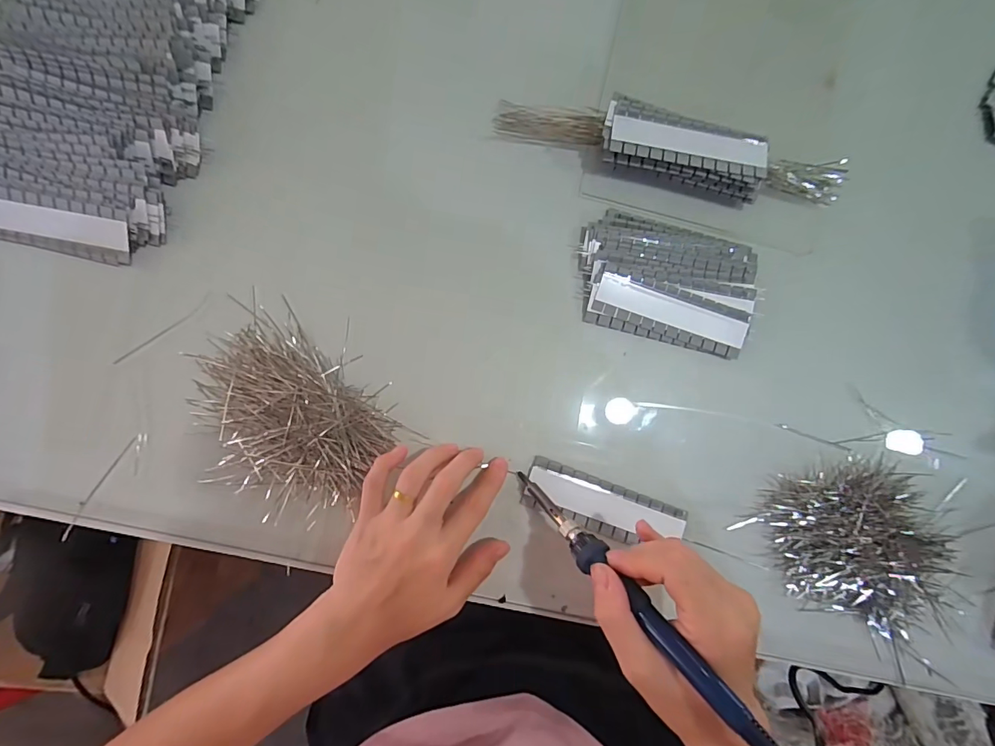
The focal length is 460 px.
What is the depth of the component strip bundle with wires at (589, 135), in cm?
37.8
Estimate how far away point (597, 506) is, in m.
0.353
